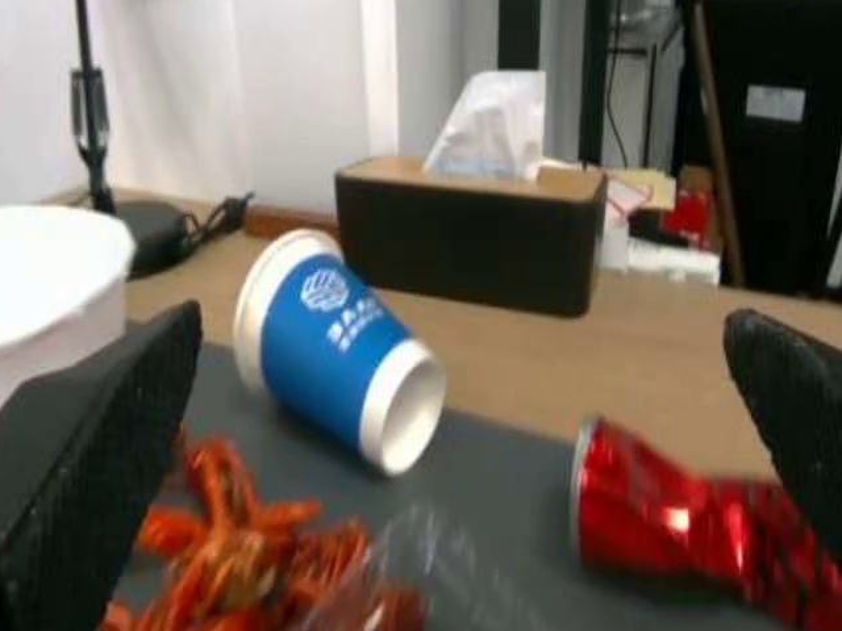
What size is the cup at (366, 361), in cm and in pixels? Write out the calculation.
Physical size ≈ 13.3 cm
Edge pixels: (245, 283), (441, 410)
Size in pixels = √((441 - 245)² + (410 - 283)²) = 234 px
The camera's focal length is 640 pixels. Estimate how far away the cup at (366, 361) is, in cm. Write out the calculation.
Distance = focal length · physical size / size in pixels = 640 · 13.3 / 234 = 36.4 cm
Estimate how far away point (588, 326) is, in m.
0.515
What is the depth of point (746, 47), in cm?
225.3
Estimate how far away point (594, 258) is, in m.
0.520
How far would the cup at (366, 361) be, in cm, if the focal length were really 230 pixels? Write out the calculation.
Distance = focal length · physical size / size in pixels = 230 · 13.3 / 234 = 13.1 cm
